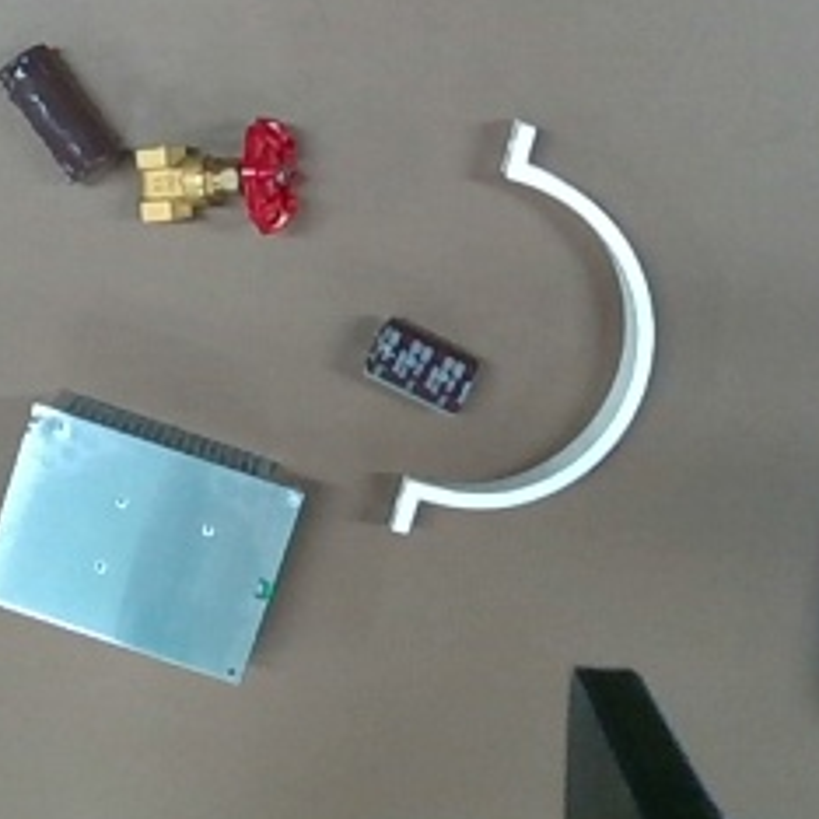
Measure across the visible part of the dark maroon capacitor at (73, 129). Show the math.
True size ~ 6.5 cm
Edge pixels: (18, 55), (104, 169)
Size in the image = sqrt((104 - 18)**2 + (169 - 55)**2) = 143 px
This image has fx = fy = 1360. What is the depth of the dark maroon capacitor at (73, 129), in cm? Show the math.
Distance = focal length * true size / size in the image = 1360 * 6.5 / 143 = 61.8 cm
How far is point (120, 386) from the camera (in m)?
0.653
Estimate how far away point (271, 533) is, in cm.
61.9
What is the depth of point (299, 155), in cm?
63.7
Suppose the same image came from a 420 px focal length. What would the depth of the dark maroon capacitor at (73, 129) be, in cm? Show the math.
Distance = focal length * true size / size in the image = 420 * 6.5 / 143 = 19.1 cm
